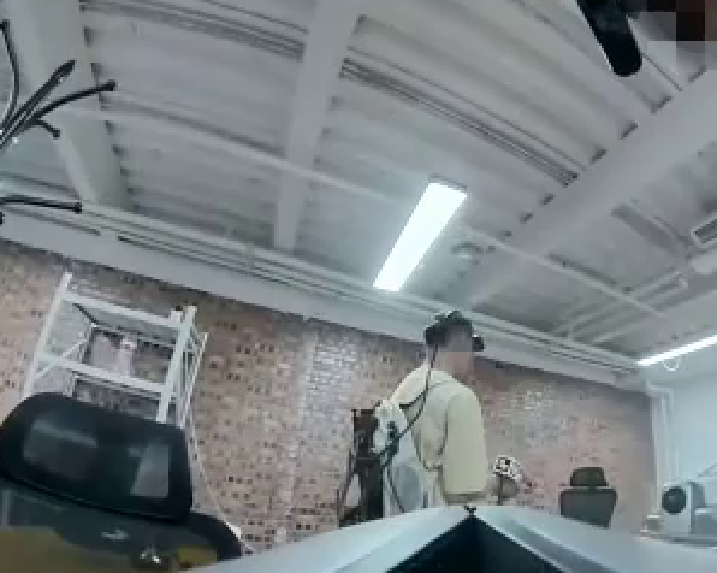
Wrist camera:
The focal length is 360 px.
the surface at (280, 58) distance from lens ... 201.4 centimeters
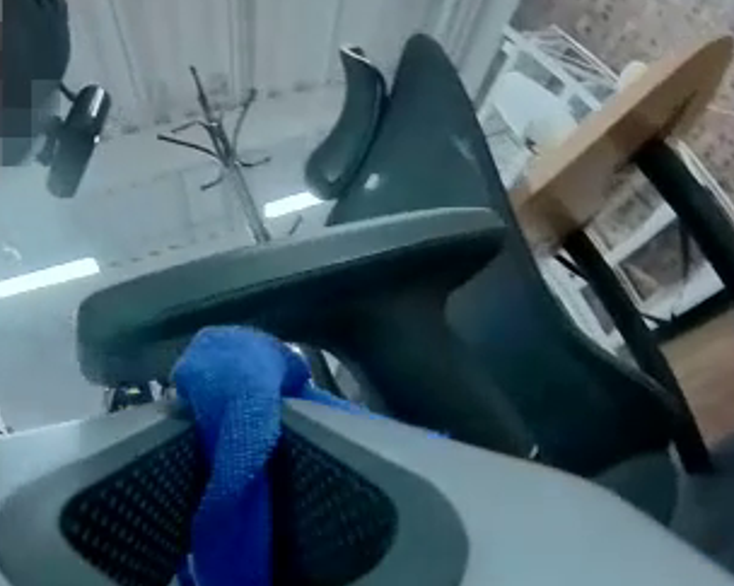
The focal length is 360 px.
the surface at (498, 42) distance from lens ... 253.2 centimeters
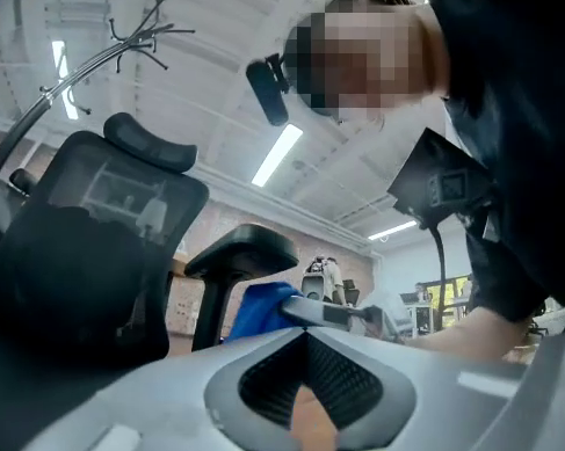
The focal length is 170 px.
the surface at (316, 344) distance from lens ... 8.4 centimeters
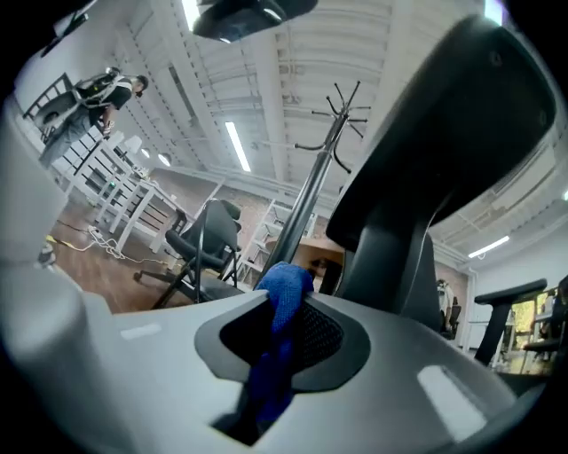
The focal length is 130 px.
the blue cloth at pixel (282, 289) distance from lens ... 8.6 centimeters
